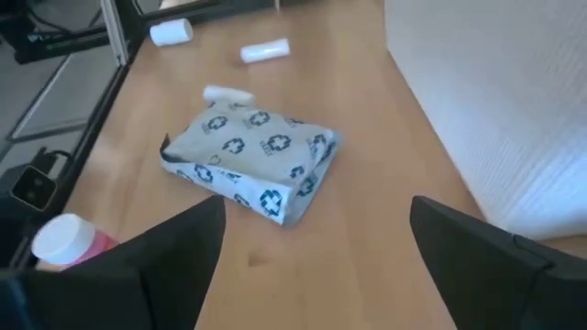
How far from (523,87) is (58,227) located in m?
0.348

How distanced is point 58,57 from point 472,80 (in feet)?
2.573

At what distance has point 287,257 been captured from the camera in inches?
10.68

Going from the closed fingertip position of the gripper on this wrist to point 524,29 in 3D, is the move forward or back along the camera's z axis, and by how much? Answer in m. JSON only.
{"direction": "forward", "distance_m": 0.054}

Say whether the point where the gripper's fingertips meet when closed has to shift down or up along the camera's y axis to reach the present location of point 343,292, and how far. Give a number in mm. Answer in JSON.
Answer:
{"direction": "down", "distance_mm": 86}

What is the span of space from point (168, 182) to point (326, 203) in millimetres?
191

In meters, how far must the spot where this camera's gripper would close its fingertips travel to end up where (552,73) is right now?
0.144

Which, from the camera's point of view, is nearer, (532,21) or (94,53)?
(532,21)

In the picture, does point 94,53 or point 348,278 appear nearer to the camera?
point 348,278

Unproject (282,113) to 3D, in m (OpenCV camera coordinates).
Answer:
(-0.013, -0.068, 0.395)

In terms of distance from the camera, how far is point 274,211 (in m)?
0.267

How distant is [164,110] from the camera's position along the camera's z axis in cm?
44.8

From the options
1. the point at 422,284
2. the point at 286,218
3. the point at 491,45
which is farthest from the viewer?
the point at 286,218

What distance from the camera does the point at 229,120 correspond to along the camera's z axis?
0.339m

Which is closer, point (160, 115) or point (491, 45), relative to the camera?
point (491, 45)

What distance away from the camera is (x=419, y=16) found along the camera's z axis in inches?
11.56

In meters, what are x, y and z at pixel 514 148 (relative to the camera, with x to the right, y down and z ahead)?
(0.147, -0.011, 0.196)

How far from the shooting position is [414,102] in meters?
0.365

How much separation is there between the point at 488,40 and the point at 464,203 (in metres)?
0.143

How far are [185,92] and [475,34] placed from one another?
39.4 cm

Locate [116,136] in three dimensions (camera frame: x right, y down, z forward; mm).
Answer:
(-257, -42, 434)

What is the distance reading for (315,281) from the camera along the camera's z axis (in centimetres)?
25.2

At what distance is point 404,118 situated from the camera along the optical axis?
0.351 meters

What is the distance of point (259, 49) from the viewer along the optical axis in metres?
0.469

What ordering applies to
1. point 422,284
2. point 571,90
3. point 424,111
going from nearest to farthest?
point 571,90 → point 422,284 → point 424,111

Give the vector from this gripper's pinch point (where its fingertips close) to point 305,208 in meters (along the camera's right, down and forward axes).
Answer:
(0.003, 0.025, 0.188)

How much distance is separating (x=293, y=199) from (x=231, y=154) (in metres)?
0.077
